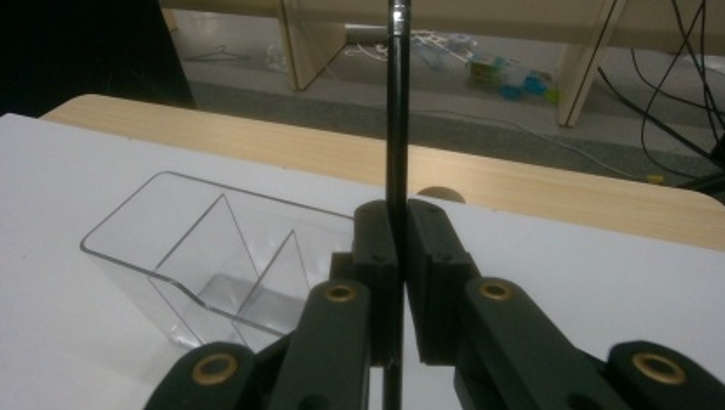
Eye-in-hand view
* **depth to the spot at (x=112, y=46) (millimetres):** 1143
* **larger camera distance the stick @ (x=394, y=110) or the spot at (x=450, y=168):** spot at (x=450, y=168)
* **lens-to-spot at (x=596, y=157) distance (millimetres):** 1426
